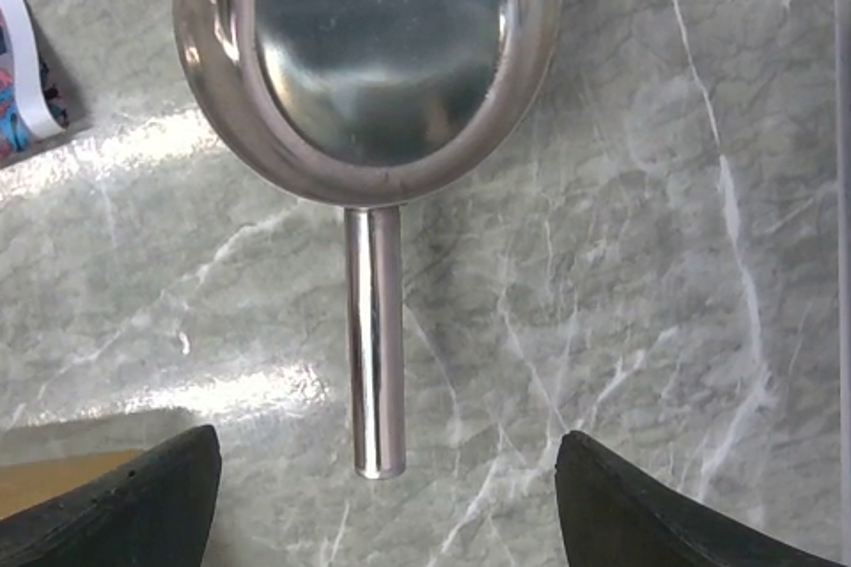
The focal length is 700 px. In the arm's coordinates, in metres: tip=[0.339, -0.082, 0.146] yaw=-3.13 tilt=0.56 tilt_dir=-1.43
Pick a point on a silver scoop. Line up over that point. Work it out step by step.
Silver scoop: at (360, 69)
Going straight down, the gripper lands at: (426, 299)
Error right in the picture ~ -0.024 m
Error up in the picture ~ 0.085 m
Picture right, in the arm's axes = (cos(yaw), sin(yaw)) = (cos(-3.13), sin(-3.13)) = (-1.000, -0.012)
Picture up, in the arm's axes = (-sin(yaw), cos(yaw)) = (0.012, -1.000)
Move = error right * picture right + error up * picture up = -0.024 * (-1.000, -0.012) + 0.085 * (0.012, -1.000) = (0.025, -0.085) m
Goal = tip + move = (0.339, -0.082) + (0.025, -0.085) = (0.364, -0.167) m
Length of the move = sqrt(0.025**2 + (-0.085)**2) = 0.089 m
Lined up to begin with (within 0.02 m)? 0.089 >= 0.02, so no
